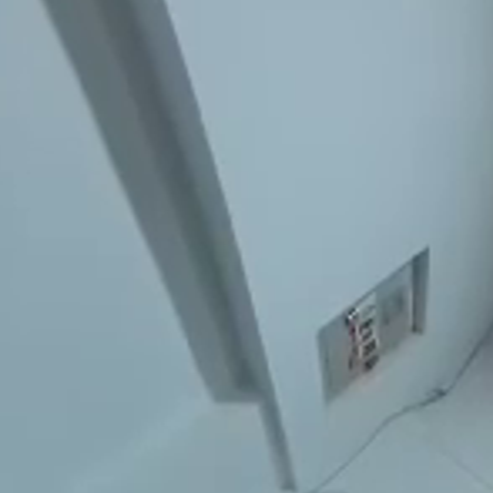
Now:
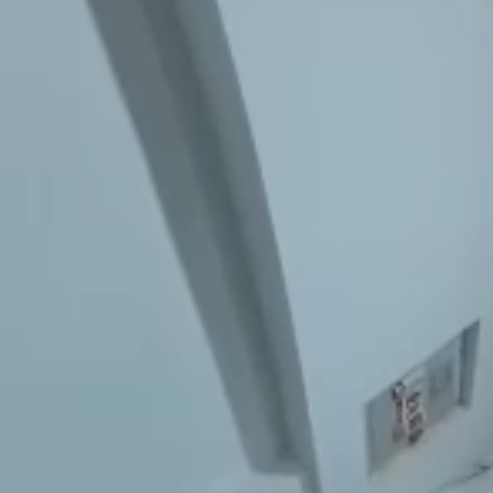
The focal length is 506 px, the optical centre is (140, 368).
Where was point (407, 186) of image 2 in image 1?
[348, 119]
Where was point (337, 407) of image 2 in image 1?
[289, 337]
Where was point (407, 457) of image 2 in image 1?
[364, 384]
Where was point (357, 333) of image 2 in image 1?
[304, 264]
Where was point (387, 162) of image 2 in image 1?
[326, 97]
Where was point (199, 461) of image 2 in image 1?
[160, 393]
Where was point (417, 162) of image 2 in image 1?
[357, 96]
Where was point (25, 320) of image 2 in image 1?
out of view
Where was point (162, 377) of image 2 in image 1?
[118, 313]
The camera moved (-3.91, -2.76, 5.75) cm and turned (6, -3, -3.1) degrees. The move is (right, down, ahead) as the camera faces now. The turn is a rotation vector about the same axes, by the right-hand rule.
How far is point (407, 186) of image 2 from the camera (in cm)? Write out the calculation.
In image 1: (348, 119)
Lens distortion: too large to triangulate
Estimated depth ≈ 109.9 cm
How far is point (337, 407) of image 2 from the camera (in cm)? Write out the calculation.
In image 1: (289, 337)
Lens distortion: too large to triangulate
Estimated depth ≈ 136.4 cm
